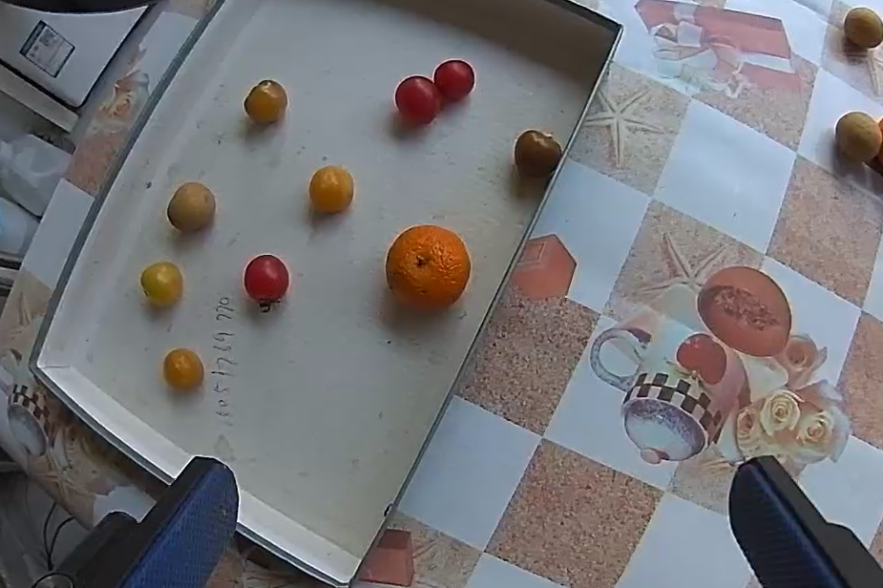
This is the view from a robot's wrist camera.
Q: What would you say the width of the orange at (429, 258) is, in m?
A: Approximately 0.036 m.
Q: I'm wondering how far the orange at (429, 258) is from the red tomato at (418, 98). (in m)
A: They're about 0.081 m apart.
